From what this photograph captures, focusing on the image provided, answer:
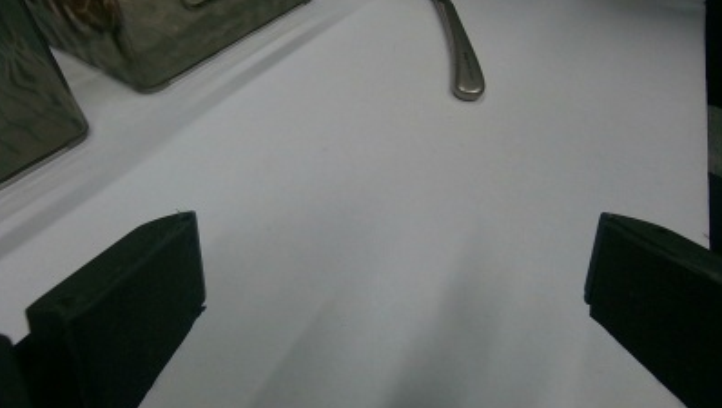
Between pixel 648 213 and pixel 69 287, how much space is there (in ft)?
0.707

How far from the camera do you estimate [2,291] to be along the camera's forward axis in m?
0.131

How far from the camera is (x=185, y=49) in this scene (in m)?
0.203

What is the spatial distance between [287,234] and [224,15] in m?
0.139

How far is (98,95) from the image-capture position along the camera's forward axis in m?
0.195

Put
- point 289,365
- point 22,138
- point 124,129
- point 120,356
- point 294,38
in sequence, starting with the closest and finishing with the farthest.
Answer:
1. point 120,356
2. point 289,365
3. point 22,138
4. point 124,129
5. point 294,38

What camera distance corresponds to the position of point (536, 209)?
0.176m

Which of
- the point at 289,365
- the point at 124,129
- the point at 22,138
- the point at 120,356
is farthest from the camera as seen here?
the point at 124,129

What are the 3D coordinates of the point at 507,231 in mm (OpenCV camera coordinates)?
(62, 12, 167)

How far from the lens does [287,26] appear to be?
0.254m

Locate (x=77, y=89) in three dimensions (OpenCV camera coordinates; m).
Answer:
(-0.145, -0.058, 0.196)

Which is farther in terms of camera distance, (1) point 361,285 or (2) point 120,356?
(1) point 361,285

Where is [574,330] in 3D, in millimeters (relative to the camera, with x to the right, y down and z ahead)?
(77, 46, 141)

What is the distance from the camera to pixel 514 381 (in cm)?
12.8

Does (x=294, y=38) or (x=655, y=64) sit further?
(x=655, y=64)

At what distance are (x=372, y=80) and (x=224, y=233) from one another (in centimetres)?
12.5

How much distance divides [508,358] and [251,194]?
11.6 centimetres

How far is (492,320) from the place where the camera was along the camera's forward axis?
141 mm

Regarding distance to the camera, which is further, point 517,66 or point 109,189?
point 517,66

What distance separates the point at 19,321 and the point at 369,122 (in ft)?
0.523

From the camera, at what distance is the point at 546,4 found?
1.022 ft

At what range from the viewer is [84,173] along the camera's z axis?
0.164 meters

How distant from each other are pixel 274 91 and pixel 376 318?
5.31 inches
